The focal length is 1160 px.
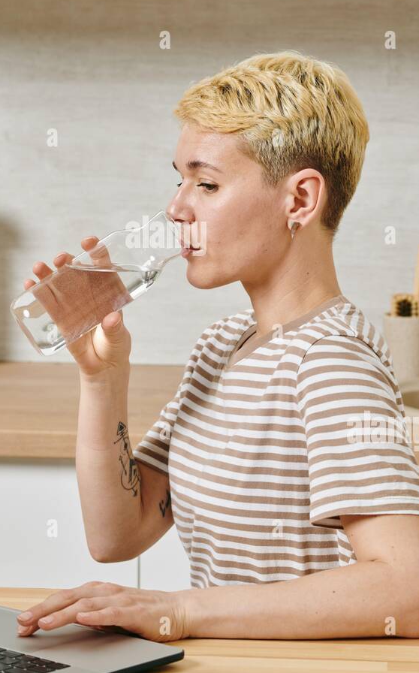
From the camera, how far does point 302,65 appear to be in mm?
1205

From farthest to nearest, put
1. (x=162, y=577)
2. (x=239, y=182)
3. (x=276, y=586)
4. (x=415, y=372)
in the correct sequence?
1. (x=415, y=372)
2. (x=162, y=577)
3. (x=239, y=182)
4. (x=276, y=586)

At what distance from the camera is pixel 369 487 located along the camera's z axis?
40.1 inches

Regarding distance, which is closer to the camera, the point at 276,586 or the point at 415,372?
the point at 276,586

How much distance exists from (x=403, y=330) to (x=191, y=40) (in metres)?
0.75

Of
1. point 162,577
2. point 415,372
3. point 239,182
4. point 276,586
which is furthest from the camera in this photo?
point 415,372

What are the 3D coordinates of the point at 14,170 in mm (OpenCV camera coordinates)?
(-423, -359, 2487)

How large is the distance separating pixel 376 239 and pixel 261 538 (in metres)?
1.39

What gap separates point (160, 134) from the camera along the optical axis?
2468 mm

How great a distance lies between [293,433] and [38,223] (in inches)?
57.4

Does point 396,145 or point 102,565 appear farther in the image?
point 396,145

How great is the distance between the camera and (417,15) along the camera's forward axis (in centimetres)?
240

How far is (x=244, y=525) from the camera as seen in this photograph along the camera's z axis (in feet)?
3.89

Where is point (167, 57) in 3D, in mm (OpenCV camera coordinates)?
(-90, -593, 2438)

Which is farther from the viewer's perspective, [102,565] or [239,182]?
[102,565]

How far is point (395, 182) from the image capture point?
2.46 metres

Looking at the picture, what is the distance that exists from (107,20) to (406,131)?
676 millimetres

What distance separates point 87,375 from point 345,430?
33cm

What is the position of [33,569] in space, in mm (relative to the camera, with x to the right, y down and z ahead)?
(-299, 394, 1979)

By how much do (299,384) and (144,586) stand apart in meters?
0.95

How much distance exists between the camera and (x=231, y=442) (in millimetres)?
1202

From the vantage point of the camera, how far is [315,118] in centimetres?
119

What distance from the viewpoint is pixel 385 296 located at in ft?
8.18
